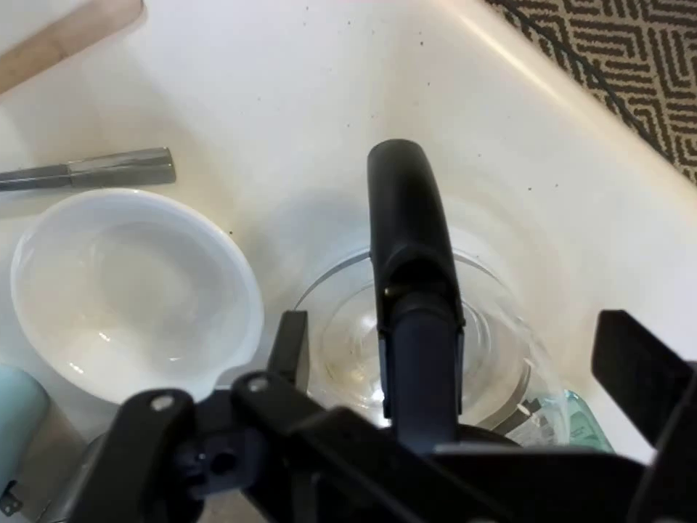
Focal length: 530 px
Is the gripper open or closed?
Open
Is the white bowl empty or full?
Empty
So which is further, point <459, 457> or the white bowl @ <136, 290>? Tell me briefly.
It's the white bowl @ <136, 290>.
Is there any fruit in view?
No, there isn't any.
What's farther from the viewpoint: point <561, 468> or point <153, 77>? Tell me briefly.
Point <153, 77> is further away.
